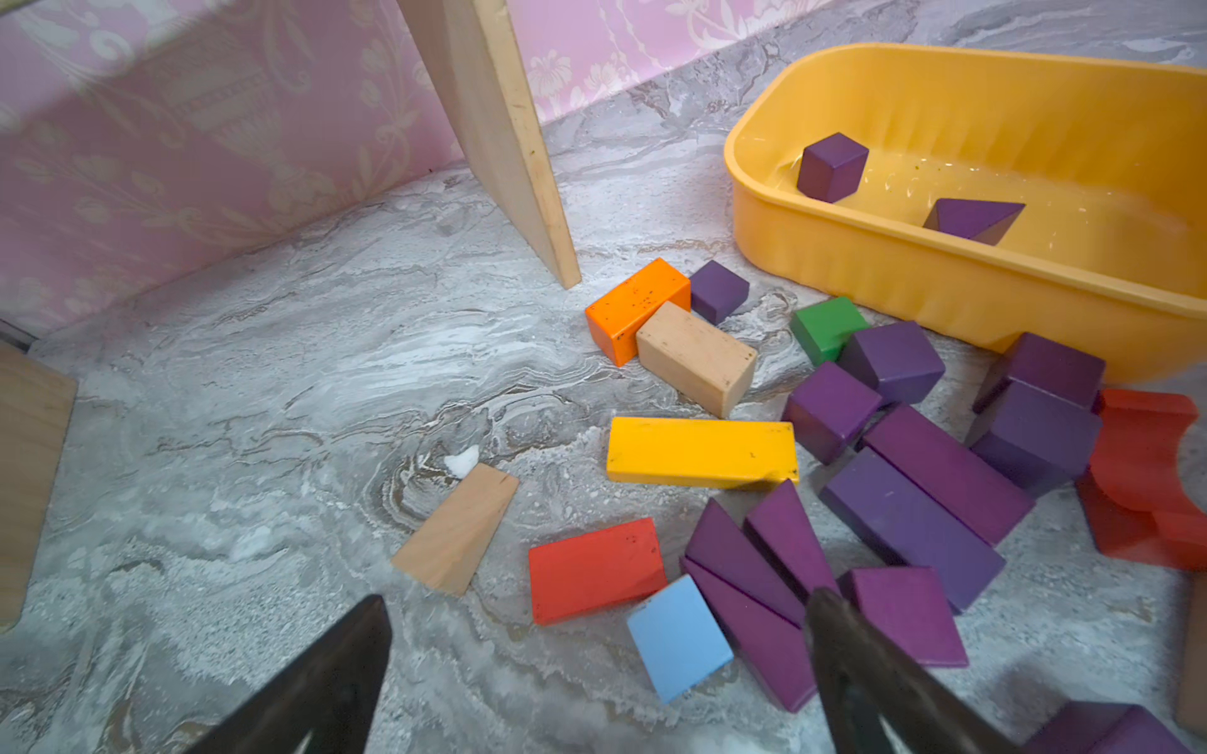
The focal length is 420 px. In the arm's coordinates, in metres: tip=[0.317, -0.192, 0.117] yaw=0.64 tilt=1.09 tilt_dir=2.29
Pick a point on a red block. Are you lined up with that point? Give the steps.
Red block: at (593, 572)
Where the gripper would land if it went straight down: (633, 641)
Offset right in the image ≈ -0.017 m
Offset up in the image ≈ 0.027 m
Image right, in the arm's axes = (cos(yaw), sin(yaw)) = (cos(0.64), sin(0.64)) = (0.802, 0.597)
Image up, in the arm's axes = (-sin(yaw), cos(yaw)) = (-0.597, 0.802)
Move = offset right · image right + offset up · image up = -0.017 · (0.802, 0.597) + 0.027 · (-0.597, 0.802) = (-0.030, 0.012) m
Target = tip + move = (0.317, -0.192) + (-0.030, 0.012) = (0.287, -0.180) m
Length of the move = √((-0.030)² + 0.012²) = 0.032 m
Lined up (within 0.02 m)? 0.032 ≥ 0.02, so no
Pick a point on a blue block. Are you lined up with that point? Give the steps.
Blue block: at (685, 650)
Where the gripper would land if it went straight down: (633, 641)
Offset right in the image ≈ 0.019 m
Offset up in the image ≈ -0.003 m
Image right, in the arm's axes = (cos(yaw), sin(yaw)) = (cos(0.64), sin(0.64)) = (0.802, 0.597)
Image up, in the arm's axes = (-sin(yaw), cos(yaw)) = (-0.597, 0.802)
Move = offset right · image right + offset up · image up = 0.019 · (0.802, 0.597) + (-0.003) · (-0.597, 0.802) = (0.017, 0.009) m
Target = tip + move = (0.317, -0.192) + (0.017, 0.009) = (0.334, -0.183) m
Length of the move = √(0.017² + 0.009²) = 0.019 m
Lined up (within 0.02 m)? 0.019 < 0.02, so yes
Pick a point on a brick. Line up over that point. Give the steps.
Brick: at (978, 496)
Where the gripper would land if it went straight down: (633, 641)
Offset right in the image ≈ 0.147 m
Offset up in the image ≈ 0.047 m
Image right, in the arm's axes = (cos(yaw), sin(yaw)) = (cos(0.64), sin(0.64)) = (0.802, 0.597)
Image up, in the arm's axes = (-sin(yaw), cos(yaw)) = (-0.597, 0.802)
Move = offset right · image right + offset up · image up = 0.147 · (0.802, 0.597) + 0.047 · (-0.597, 0.802) = (0.090, 0.125) m
Target = tip + move = (0.317, -0.192) + (0.090, 0.125) = (0.407, -0.067) m
Length of the move = √(0.090² + 0.125²) = 0.154 m
Lined up before moving (within 0.02 m)? 0.154 ≥ 0.02, so no
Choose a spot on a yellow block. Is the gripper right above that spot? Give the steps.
Yellow block: at (660, 451)
Where the gripper would land if it went straight down: (633, 641)
Offset right in the image ≈ 0.017 m
Offset up in the image ≈ 0.077 m
Image right, in the arm's axes = (cos(yaw), sin(yaw)) = (cos(0.64), sin(0.64)) = (0.802, 0.597)
Image up, in the arm's axes = (-sin(yaw), cos(yaw)) = (-0.597, 0.802)
Move = offset right · image right + offset up · image up = 0.017 · (0.802, 0.597) + 0.077 · (-0.597, 0.802) = (-0.032, 0.072) m
Target = tip + move = (0.317, -0.192) + (-0.032, 0.072) = (0.285, -0.120) m
Length of the move = √((-0.032)² + 0.072²) = 0.079 m
Lined up (within 0.02 m)? 0.079 ≥ 0.02, so no
